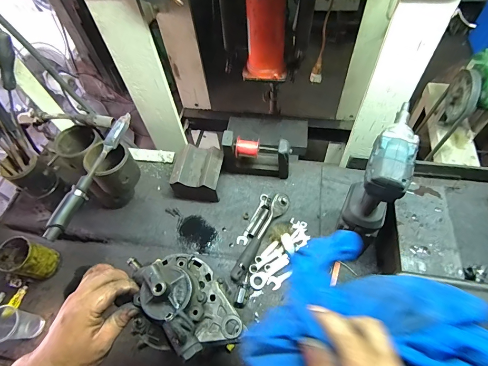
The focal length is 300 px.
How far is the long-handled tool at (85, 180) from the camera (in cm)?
56.6
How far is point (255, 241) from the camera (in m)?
0.695
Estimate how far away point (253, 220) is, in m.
0.744
